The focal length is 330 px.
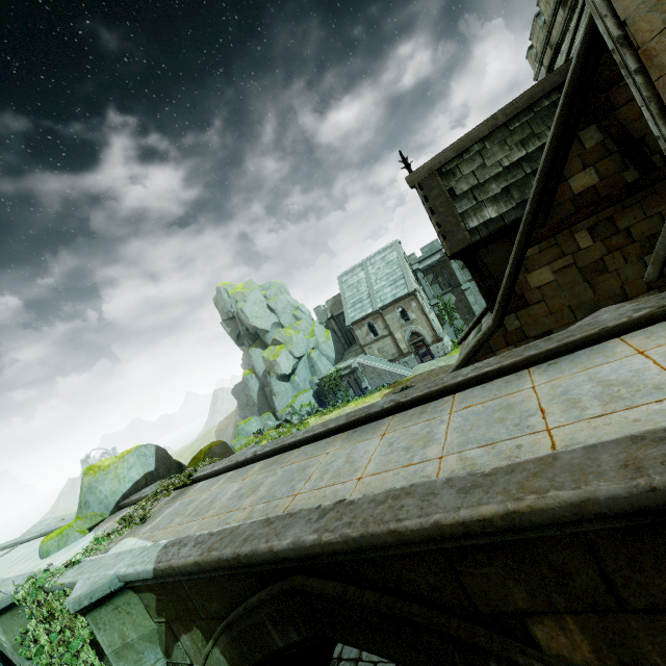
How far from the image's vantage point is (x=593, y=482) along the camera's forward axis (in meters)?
2.48

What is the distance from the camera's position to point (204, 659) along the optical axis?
5188 mm

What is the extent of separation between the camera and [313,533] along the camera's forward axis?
3760 mm

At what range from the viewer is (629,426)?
10.4 feet

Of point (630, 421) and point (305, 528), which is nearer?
point (630, 421)

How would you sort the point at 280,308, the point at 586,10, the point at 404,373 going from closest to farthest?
the point at 586,10 → the point at 404,373 → the point at 280,308

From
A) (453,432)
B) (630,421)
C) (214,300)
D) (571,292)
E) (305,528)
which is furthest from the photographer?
(214,300)

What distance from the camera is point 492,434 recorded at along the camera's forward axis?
168 inches

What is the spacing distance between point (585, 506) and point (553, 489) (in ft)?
0.73

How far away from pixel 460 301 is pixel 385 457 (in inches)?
1386

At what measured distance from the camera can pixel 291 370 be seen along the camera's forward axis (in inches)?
1576

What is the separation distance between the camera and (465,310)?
122 feet

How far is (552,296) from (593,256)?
129 cm

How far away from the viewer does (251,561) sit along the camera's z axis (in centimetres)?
414

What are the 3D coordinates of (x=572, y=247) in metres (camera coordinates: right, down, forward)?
(6.17, -2.21, 8.56)

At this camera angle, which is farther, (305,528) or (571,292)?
(571,292)

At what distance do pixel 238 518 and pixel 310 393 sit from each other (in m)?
34.7

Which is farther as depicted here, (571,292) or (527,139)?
(527,139)

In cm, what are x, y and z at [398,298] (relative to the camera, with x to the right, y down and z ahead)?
(685, -367, 3509)

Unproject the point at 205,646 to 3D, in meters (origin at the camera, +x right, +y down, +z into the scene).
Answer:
(-2.05, 5.04, 5.35)

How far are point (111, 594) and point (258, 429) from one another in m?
32.8

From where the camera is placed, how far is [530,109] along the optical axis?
9719 millimetres

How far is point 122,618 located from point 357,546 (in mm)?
5479
